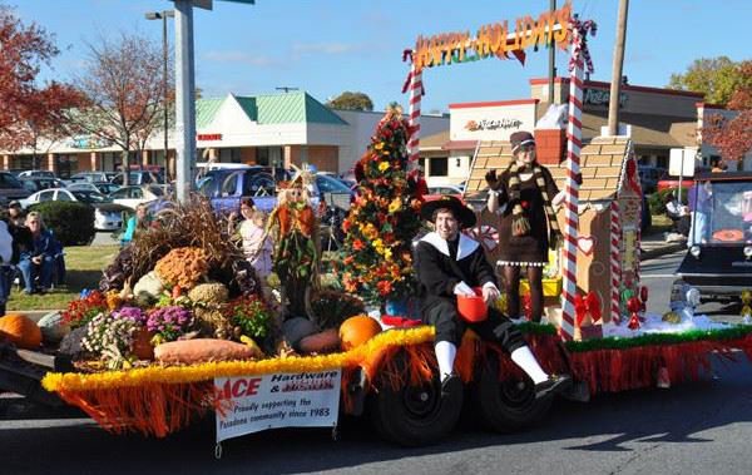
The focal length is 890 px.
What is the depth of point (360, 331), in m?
6.211
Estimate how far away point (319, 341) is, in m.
6.188
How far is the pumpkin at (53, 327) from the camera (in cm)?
613.3
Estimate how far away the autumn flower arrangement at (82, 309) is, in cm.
624.2
